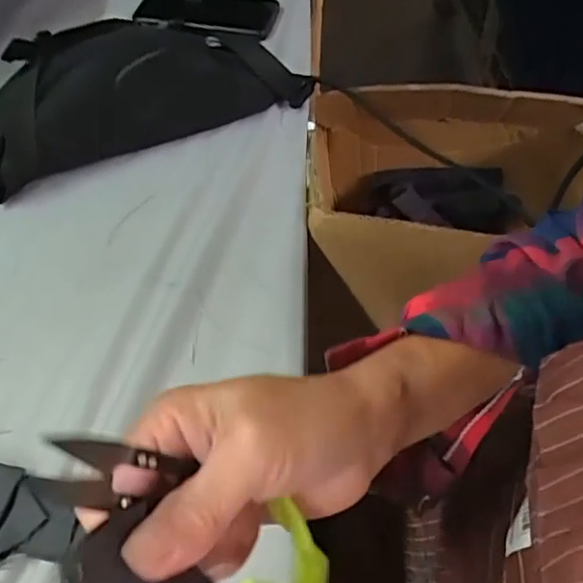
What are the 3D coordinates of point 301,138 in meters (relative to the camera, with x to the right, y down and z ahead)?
(0.011, -0.154, 0.586)

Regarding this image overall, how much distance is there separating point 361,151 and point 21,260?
0.66 metres

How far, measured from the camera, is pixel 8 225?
0.51 meters

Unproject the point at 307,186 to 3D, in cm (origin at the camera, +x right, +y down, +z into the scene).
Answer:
(1.5, -9.5, 52.7)

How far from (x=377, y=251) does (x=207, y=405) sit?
32.1cm

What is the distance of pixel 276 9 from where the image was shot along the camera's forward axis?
0.69 m

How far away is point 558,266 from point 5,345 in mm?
385

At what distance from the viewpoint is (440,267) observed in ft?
1.68

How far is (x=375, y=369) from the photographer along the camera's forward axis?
0.26 metres

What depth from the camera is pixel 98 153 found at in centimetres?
55.7

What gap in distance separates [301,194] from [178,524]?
36.4cm

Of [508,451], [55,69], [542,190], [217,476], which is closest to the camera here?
[217,476]

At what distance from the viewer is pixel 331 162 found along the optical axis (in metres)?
1.04

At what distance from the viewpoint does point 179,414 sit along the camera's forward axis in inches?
8.46

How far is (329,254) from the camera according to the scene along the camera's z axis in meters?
0.52

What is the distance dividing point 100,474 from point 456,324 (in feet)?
0.59

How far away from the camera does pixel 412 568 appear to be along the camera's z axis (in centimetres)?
45.3

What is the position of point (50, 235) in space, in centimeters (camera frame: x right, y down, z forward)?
(-20.5, -4.8, 50.5)

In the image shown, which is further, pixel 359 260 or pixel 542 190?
pixel 542 190

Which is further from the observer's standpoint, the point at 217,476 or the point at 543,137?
the point at 543,137

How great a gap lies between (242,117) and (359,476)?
0.44 meters

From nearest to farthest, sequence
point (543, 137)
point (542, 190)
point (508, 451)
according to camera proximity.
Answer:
point (508, 451), point (543, 137), point (542, 190)

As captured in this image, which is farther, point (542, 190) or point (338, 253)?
point (542, 190)
